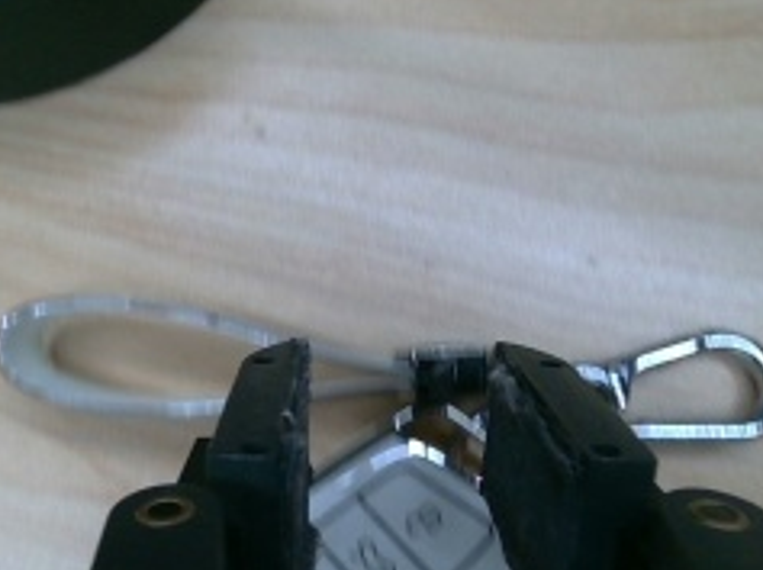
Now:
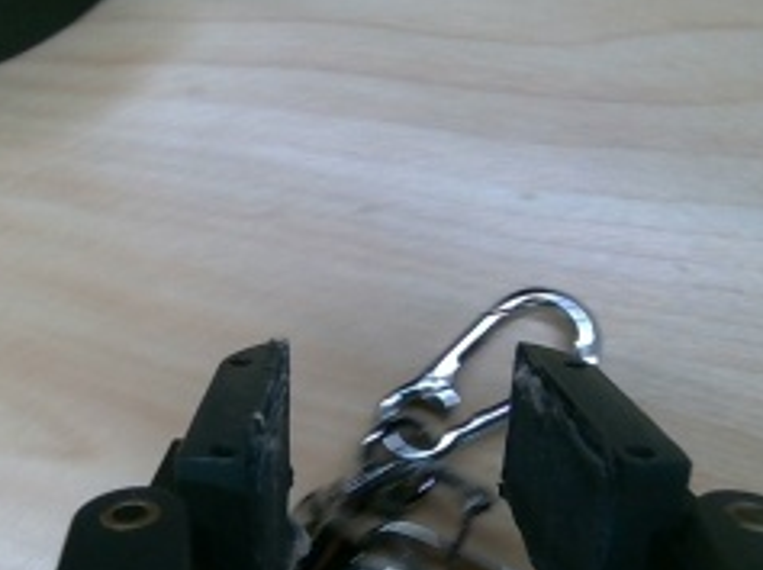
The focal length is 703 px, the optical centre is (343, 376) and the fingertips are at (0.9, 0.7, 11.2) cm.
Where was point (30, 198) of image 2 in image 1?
[86, 231]
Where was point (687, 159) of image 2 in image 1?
[753, 235]
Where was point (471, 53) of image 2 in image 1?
[541, 113]
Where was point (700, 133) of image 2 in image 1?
out of view
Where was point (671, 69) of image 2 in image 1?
[738, 143]
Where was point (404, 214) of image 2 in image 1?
[467, 272]
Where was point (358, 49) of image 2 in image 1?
[428, 102]
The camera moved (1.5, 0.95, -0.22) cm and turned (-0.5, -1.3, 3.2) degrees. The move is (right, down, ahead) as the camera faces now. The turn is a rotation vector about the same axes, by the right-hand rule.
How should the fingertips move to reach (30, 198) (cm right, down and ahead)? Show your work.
Match in image 1: (86, 231)
Lens distortion: small
Without the rotation = (86, 231) rotated by (0.5, 1.3, -3.2) degrees = (96, 240)
Shift in x = 96 − 30 = 66 px
Pixels from centre = 96 − 343 = -247 px
Depth = (focal length × move right − pixels from centre × move ahead) ÷ shift = (703 × 1.5 − (-247) × (-0.22)) ÷ 66 = (1054.5 − 54.34) ÷ 66 = 1000.16 ÷ 66 = 15.2 cm
Right of the camera = (x − centre x) × depth ÷ focal length = (30 − 343) × 15.2 ÷ 703 = -6.8 cm
Down from the camera = (y − centre y) × depth ÷ focal length = (198 − 376) × 15.2 ÷ 703 = -3.8 cm
Offset = (right, down, depth) − fingertips = (-6.8, -3.8, 15.2) − (0.9, 0.7, 11.2) = (-7.7, -4.5, 4.0) cm
Would closing now pinch that exact spot? no
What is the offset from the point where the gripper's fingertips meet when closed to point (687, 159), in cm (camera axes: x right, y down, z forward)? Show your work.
Match in image 1: (753, 235)
Lens distortion: small
Without the rotation = (753, 235) rotated by (0.5, 1.3, -3.2) degrees = (767, 203)
Shift in x = 767 − 687 = 80 px
Pixels from centre = 767 − 343 = 424 px
Depth = (focal length × move right − pixels from centre × move ahead) ÷ shift = (703 × 1.5 − 424 × (-0.22)) ÷ 80 = (1054.5 − (-93.28)) ÷ 80 = 1147.78 ÷ 80 = 14.3 cm
Right of the camera = (x − centre x) × depth ÷ focal length = (687 − 343) × 14.3 ÷ 703 = 7.0 cm
Down from the camera = (y − centre y) × depth ÷ focal length = (159 − 376) × 14.3 ÷ 703 = -4.4 cm
Offset = (right, down, depth) − fingertips = (7.0, -4.4, 14.3) − (0.9, 0.7, 11.2) = (6.1, -5.1, 3.1) cm
Would closing now pinch that exact spot? no
